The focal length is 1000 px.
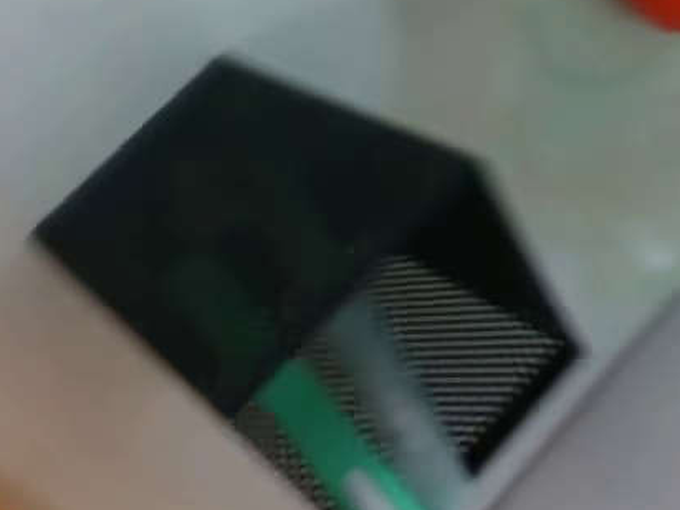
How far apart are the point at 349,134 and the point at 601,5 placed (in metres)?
0.163

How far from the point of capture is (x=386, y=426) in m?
0.247

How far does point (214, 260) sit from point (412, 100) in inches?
4.95

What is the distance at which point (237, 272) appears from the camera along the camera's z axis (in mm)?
209

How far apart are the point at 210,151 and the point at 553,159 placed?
159mm

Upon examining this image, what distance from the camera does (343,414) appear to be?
0.244 metres

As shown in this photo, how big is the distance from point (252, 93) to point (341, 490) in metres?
0.101

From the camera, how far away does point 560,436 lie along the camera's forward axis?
1.415 feet

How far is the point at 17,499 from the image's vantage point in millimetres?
290

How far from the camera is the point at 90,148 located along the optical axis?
265mm

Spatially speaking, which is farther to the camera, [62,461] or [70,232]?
[62,461]

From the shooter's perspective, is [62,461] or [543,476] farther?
[543,476]

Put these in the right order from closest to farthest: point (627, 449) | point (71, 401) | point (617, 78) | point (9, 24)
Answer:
point (9, 24)
point (71, 401)
point (617, 78)
point (627, 449)

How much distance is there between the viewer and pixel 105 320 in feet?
0.938

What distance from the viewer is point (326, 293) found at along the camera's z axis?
19.0 cm

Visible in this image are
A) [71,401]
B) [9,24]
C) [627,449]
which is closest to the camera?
[9,24]

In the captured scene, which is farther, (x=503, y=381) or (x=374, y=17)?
(x=374, y=17)

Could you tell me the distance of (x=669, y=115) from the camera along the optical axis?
0.375 meters

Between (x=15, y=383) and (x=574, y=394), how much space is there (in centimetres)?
24.4

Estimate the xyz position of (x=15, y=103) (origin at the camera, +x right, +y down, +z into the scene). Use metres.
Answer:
(-0.079, -0.037, 0.251)

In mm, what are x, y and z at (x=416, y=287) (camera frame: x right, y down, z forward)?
(21, 9, 276)

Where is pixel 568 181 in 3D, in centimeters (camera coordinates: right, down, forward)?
(8.4, -2.7, 36.8)

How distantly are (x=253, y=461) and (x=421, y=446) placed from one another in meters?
0.109
